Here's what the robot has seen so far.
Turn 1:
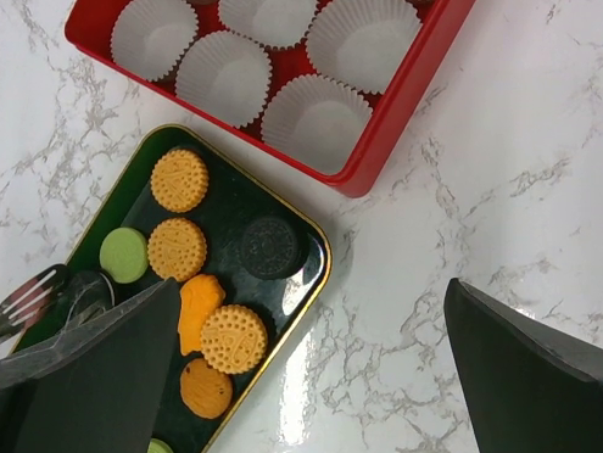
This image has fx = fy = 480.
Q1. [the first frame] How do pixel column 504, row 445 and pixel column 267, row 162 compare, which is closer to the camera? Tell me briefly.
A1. Pixel column 504, row 445 is in front.

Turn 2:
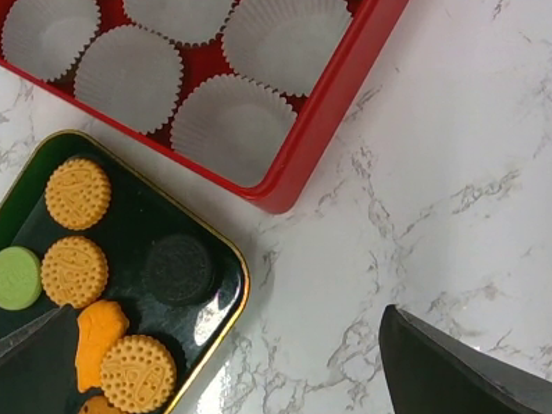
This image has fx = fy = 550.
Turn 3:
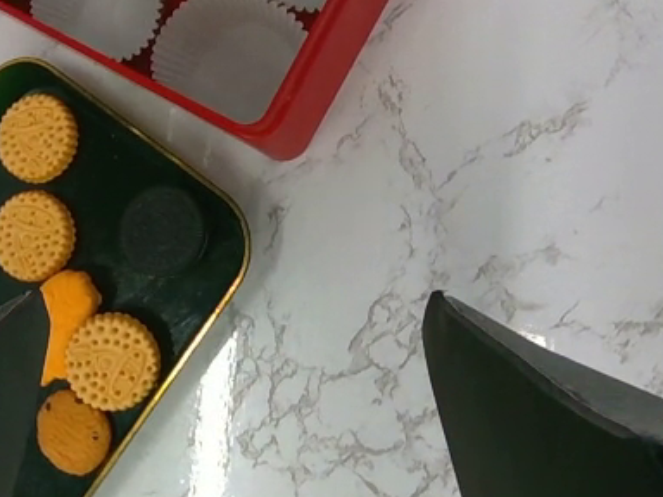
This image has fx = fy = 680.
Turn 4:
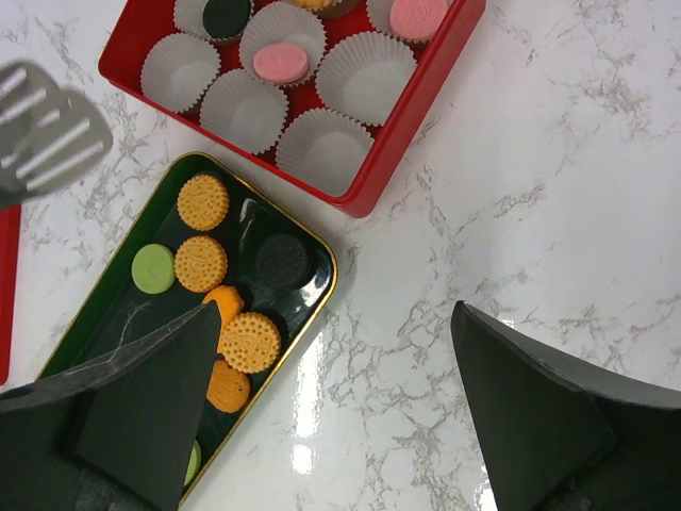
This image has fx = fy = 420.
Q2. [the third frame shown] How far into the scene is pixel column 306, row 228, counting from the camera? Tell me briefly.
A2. Estimated at 33 cm.

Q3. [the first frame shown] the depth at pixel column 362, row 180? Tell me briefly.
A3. Depth: 30 cm.

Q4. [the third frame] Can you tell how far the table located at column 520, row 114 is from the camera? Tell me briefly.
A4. I'd say 31 cm.

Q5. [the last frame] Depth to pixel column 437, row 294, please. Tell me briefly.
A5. Its depth is about 31 cm.

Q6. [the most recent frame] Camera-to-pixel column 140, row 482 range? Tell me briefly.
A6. Depth: 9 cm.

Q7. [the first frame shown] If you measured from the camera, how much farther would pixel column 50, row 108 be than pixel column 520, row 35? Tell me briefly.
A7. My estimate is 13 cm.

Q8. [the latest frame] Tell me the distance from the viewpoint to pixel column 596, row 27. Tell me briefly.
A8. Maybe 29 cm.

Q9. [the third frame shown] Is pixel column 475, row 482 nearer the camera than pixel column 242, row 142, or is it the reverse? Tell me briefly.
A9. Looks like pixel column 475, row 482.

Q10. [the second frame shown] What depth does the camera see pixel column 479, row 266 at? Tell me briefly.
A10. Maybe 31 cm.

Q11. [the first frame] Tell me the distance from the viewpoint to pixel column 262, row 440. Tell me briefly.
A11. Maybe 34 cm.

